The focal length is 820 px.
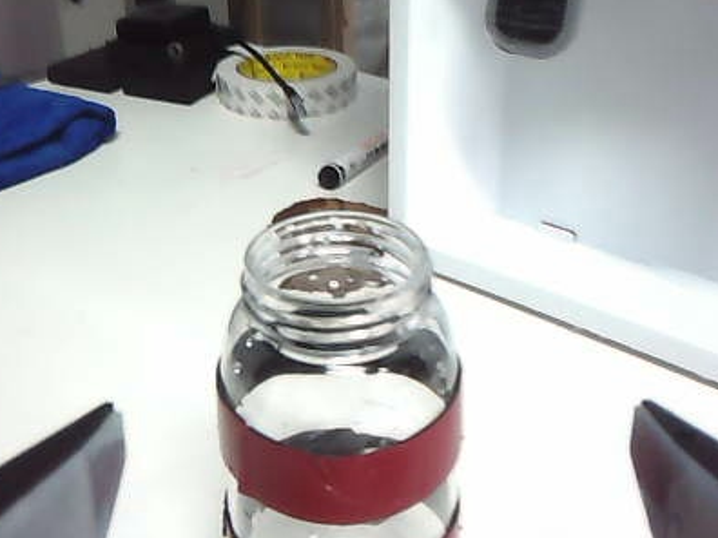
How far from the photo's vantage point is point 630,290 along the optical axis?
38.4 centimetres

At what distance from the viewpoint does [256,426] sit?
0.192 metres

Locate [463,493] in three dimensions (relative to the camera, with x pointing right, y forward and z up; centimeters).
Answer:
(3.8, 30.6, -8.1)

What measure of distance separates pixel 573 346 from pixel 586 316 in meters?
0.015

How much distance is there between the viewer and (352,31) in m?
2.318

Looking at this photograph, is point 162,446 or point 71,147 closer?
point 162,446

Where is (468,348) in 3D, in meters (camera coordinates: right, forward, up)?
(0.050, 0.378, -0.036)

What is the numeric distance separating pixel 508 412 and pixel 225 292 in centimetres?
15.8

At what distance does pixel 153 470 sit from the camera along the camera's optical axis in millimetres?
316

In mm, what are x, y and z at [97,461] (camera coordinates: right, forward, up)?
(-35, 112, -25)

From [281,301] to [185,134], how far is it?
0.451 m

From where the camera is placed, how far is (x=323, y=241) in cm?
20.1

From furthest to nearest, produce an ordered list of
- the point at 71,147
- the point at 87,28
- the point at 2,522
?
1. the point at 87,28
2. the point at 71,147
3. the point at 2,522

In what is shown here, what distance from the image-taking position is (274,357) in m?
0.188

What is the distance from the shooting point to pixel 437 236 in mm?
430

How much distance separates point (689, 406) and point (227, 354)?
221 millimetres

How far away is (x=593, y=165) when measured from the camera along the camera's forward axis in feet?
1.294

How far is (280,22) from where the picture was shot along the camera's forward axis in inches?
94.26

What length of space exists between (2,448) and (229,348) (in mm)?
170

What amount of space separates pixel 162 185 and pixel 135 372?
0.197 m

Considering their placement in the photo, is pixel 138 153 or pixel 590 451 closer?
pixel 590 451

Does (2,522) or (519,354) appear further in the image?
(519,354)

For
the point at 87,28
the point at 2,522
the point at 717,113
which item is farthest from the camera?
the point at 87,28
